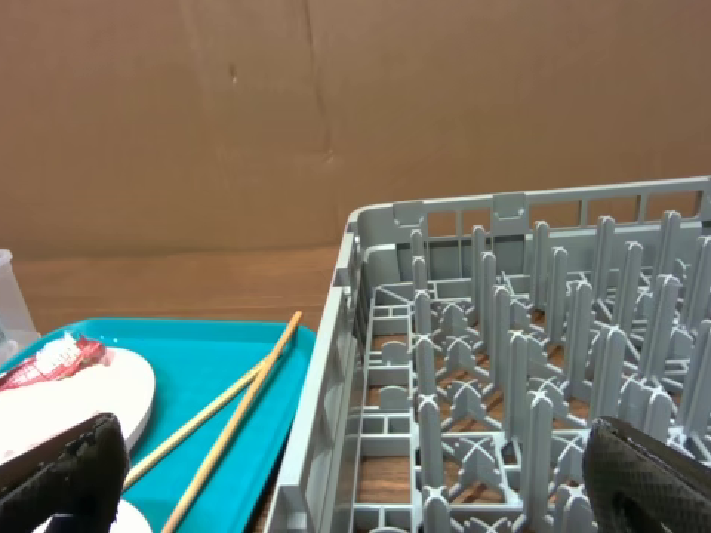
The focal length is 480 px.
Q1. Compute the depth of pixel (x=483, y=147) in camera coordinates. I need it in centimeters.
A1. approx. 55.1 cm

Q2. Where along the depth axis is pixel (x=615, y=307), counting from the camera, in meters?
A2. approx. 0.388 m

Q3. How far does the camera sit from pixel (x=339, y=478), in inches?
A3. approx. 9.9 in

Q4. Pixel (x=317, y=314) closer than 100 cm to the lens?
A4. yes

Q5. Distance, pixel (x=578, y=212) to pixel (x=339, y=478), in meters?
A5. approx. 0.336 m

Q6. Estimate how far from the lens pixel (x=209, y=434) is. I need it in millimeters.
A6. approx. 356 mm

